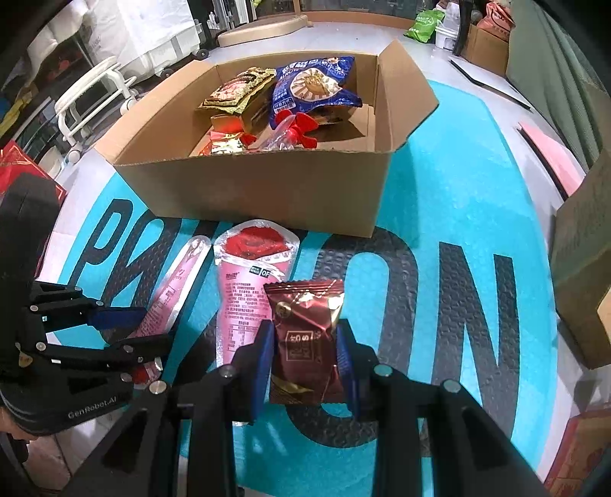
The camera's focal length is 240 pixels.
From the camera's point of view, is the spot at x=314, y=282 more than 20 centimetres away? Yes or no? No
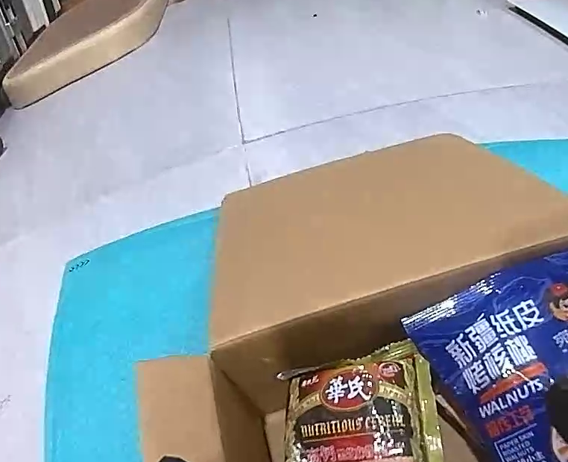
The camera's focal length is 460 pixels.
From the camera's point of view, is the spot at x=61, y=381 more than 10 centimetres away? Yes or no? Yes
